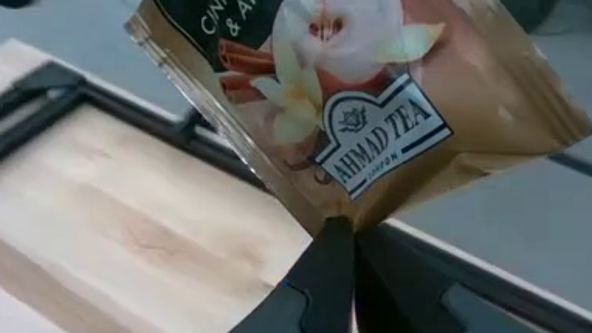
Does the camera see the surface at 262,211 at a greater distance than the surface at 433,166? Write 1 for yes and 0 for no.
1
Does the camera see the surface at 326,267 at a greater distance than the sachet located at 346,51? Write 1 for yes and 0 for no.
0
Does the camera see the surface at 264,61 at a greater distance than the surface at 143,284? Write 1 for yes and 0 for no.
0
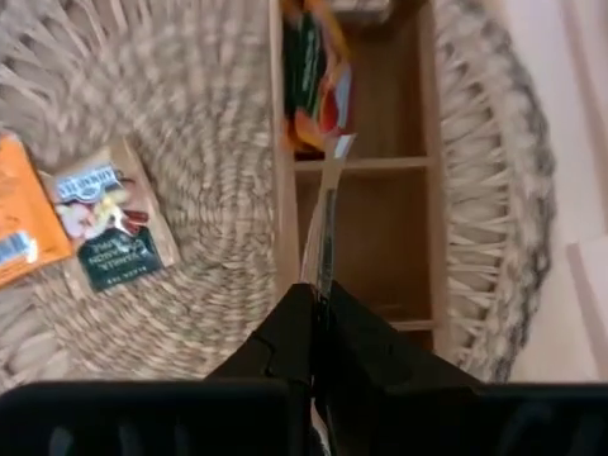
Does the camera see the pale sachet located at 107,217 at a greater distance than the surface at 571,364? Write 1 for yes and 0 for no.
0
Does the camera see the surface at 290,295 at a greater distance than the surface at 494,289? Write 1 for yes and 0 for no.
0
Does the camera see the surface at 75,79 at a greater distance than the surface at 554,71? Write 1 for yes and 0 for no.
0
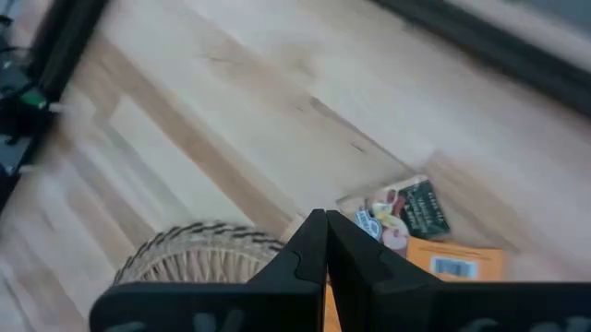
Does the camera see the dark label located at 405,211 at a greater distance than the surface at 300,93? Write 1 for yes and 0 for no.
0
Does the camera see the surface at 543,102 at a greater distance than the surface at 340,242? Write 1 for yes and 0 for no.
1
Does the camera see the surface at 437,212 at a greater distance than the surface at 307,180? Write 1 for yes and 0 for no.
0
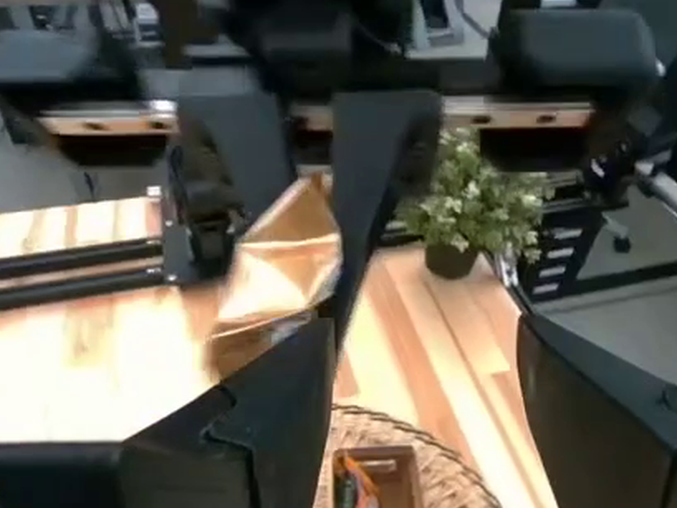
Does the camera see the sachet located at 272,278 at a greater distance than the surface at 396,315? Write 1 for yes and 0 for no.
0
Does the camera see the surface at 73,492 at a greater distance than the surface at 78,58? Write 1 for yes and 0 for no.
0
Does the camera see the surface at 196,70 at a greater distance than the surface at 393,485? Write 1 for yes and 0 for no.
0
